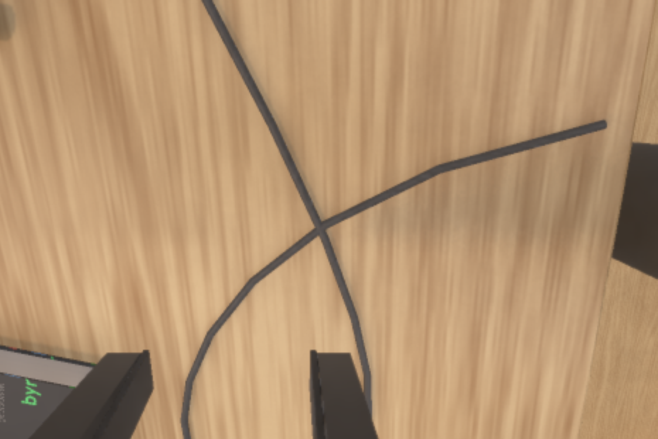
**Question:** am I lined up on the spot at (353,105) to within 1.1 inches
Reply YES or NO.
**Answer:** NO

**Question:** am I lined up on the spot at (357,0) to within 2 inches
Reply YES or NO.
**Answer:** NO

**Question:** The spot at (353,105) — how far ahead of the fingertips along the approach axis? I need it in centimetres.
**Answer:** 8.1 centimetres.

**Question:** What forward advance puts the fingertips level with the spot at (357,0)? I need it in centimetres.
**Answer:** Estimated 8.2 centimetres.

